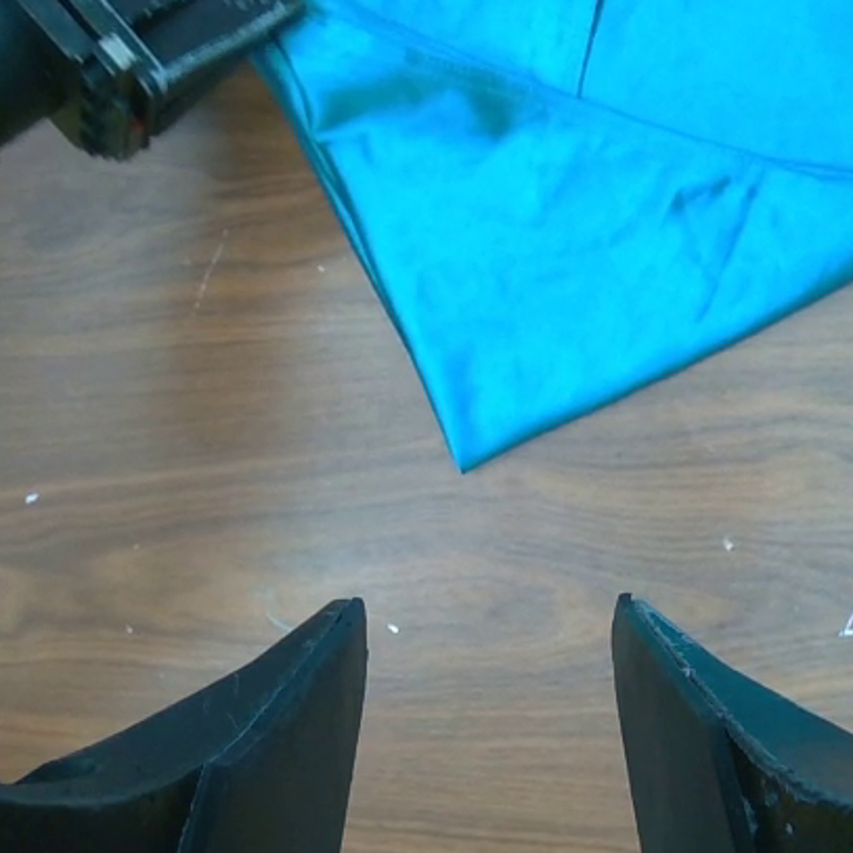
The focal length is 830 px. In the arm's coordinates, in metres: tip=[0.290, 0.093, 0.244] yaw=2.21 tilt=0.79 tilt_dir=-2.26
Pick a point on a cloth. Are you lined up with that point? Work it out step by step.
Cloth: at (583, 189)
Spot straight below the gripper: (612, 497)
Offset right in the picture ~ -0.013 m
Offset up in the picture ~ 0.133 m
Picture right, in the arm's axes = (cos(yaw), sin(yaw)) = (cos(2.21), sin(2.21)) = (-0.597, 0.803)
Picture up, in the arm's axes = (-sin(yaw), cos(yaw)) = (-0.803, -0.597)
Move = offset right * picture right + offset up * picture up = -0.013 * (-0.597, 0.803) + 0.133 * (-0.803, -0.597) = (-0.099, -0.090) m
New position = tip + move = (0.290, 0.093) + (-0.099, -0.090) = (0.191, 0.003) m
Length of the move = sqrt((-0.099)**2 + (-0.090)**2) = 0.134 m
Lined up (within 0.02 m)? 0.134 >= 0.02, so no
